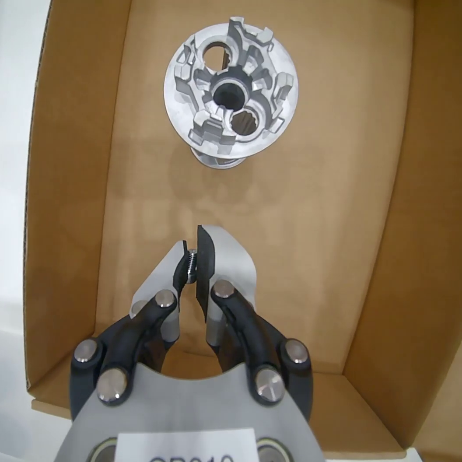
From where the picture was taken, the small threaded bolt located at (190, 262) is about 11.8 cm away.
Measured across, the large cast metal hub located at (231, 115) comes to 6.0 cm.
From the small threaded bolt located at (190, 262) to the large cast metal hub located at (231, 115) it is 7.7 cm.
